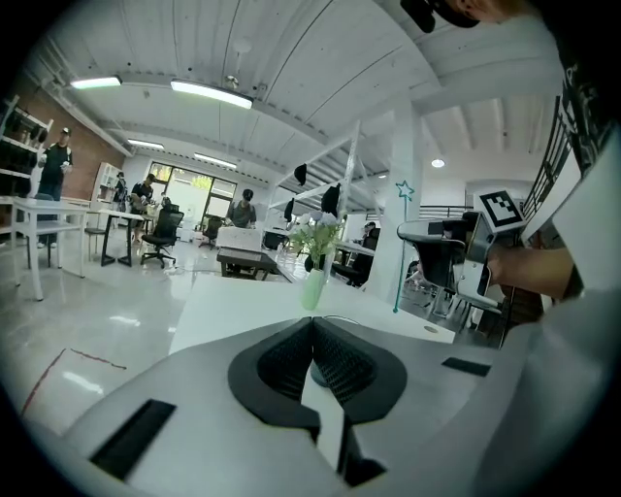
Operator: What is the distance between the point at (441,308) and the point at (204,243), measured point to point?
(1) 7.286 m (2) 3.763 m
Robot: 1
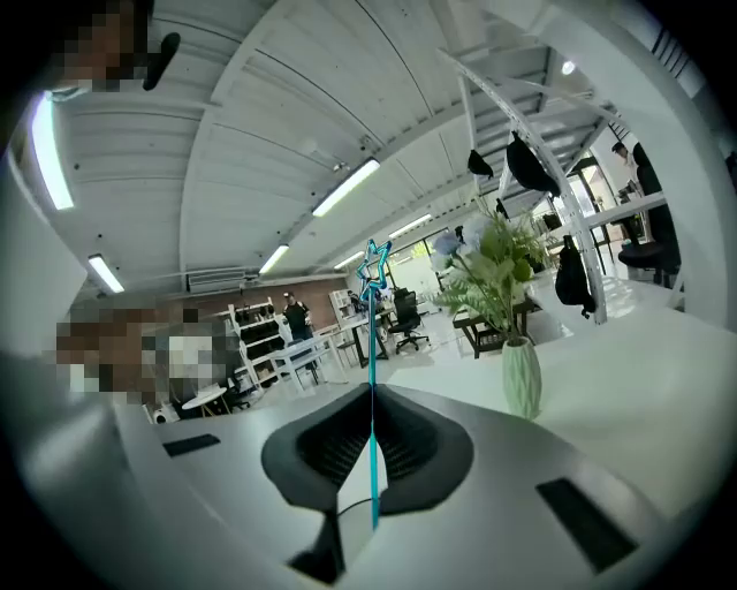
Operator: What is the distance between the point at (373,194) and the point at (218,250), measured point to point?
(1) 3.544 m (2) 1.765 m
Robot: 1
